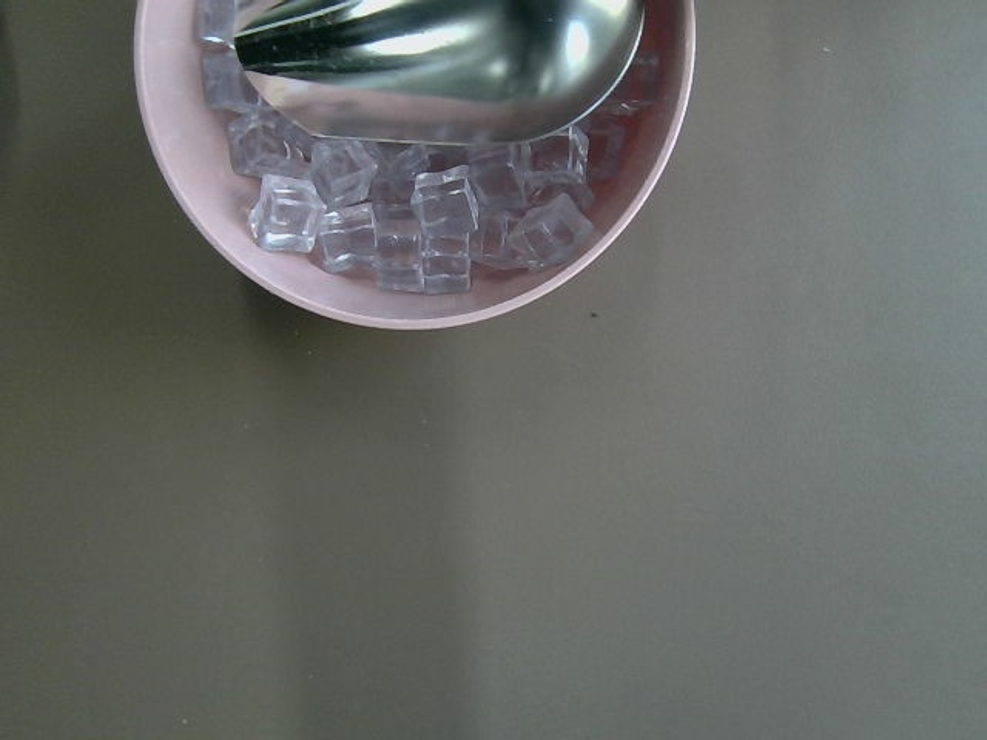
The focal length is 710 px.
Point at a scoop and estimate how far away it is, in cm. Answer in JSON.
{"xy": [392, 70], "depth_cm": 25.3}
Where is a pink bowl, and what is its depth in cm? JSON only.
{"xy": [187, 134], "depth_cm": 27.4}
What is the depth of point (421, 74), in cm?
25.2
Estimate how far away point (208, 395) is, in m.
0.358
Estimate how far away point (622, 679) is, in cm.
35.2
